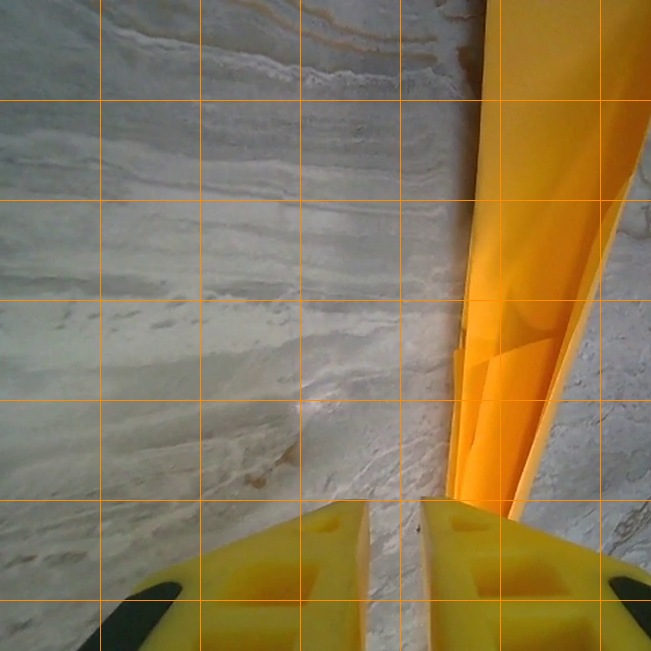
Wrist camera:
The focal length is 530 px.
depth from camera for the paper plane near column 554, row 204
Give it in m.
0.131 meters
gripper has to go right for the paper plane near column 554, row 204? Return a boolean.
True
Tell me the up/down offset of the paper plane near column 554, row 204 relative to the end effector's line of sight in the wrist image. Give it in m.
0.042 meters up
